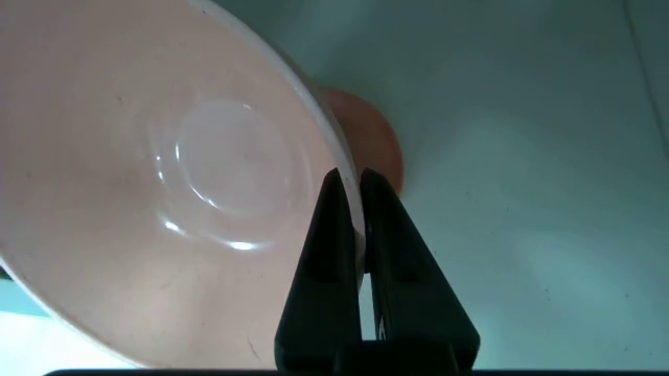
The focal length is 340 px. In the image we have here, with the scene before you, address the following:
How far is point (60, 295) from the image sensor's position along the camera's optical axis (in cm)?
14.5

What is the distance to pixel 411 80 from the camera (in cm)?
24.9

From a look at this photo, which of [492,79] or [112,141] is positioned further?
[492,79]

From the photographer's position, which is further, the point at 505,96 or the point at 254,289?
the point at 505,96

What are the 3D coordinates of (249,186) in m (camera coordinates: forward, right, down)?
(0.162, -0.040, -0.001)

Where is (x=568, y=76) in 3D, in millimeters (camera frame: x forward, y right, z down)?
(228, 162, -78)

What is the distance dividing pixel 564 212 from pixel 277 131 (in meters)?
0.17

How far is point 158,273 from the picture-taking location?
164mm

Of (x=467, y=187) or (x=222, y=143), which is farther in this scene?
(x=467, y=187)

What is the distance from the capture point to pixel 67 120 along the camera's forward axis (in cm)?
14.6

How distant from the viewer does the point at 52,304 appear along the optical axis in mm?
143

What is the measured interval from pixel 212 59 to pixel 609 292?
21.6cm

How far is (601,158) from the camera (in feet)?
0.65

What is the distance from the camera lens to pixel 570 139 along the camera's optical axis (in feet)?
0.68

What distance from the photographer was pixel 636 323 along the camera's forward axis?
15.9 cm

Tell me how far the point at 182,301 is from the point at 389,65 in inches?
8.09

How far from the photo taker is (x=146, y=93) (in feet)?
0.49

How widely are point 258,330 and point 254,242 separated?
0.04 meters

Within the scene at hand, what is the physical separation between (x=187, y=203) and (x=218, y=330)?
2.55 inches

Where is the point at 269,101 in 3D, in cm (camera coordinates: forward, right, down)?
(13.8, -2.6, -3.6)
